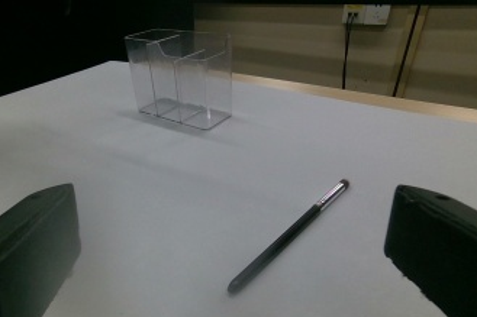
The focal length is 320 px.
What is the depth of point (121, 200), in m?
0.279
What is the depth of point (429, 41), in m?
1.206
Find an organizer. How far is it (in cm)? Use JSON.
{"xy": [179, 58], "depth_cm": 34.9}
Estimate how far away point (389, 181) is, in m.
0.275
